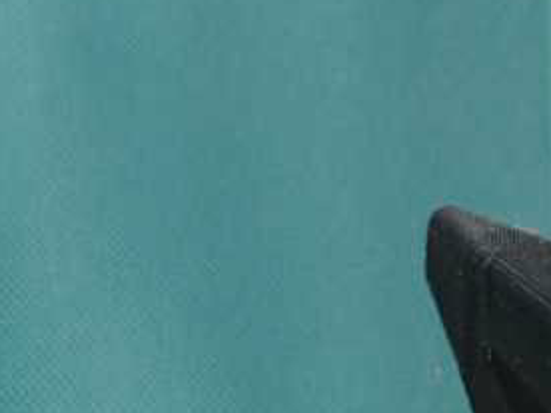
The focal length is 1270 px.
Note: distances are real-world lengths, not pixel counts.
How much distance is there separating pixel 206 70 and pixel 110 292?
49mm

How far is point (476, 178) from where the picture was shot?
261 millimetres

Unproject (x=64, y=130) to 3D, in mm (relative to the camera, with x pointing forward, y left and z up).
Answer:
(253, 42, 15)

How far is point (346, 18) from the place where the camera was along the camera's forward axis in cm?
26.4

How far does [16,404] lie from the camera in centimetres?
24.3

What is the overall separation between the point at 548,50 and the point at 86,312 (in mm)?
109

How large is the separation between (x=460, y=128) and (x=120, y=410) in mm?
89

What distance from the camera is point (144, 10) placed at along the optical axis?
259 millimetres

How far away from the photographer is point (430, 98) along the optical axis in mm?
263

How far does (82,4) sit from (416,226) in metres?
0.081

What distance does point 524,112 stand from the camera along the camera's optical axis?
26.5 centimetres

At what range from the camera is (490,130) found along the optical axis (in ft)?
0.864

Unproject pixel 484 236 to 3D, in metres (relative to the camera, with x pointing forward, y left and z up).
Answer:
(0.146, -0.023, -0.003)

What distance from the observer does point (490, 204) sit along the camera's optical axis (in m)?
0.261

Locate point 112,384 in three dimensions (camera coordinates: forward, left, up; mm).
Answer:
(246, 32, -35)

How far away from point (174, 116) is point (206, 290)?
0.117 feet

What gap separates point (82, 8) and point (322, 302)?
0.077m

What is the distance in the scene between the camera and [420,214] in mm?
259
